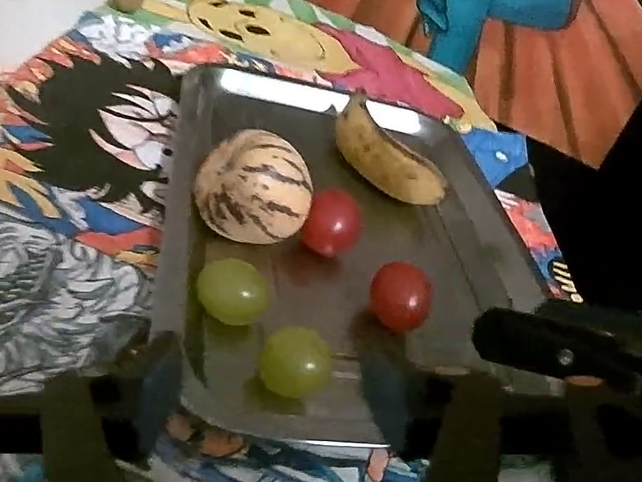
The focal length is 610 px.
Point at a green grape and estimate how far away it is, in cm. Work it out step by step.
Position in the image: (231, 286)
Edge pixels: (196, 292), (268, 292)
Size in the image = 268 - 196 = 72 px
Actual size ≈ 2.7 cm
Depth = focal length * actual size / size in the image = 610 * 2.7 / 72 = 22.9 cm
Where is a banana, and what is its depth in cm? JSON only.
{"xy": [404, 175], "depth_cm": 34.7}
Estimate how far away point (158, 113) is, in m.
0.36
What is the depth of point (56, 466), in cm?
6.9
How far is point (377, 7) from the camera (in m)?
0.87
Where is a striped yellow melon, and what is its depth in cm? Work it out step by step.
Position in the image: (254, 182)
Edge pixels: (203, 162), (306, 214)
Size in the image = sqrt((306 - 203)^2 + (214 - 162)^2) = 115 px
Actual size ≈ 5.1 cm
Depth = focal length * actual size / size in the image = 610 * 5.1 / 115 = 27.1 cm
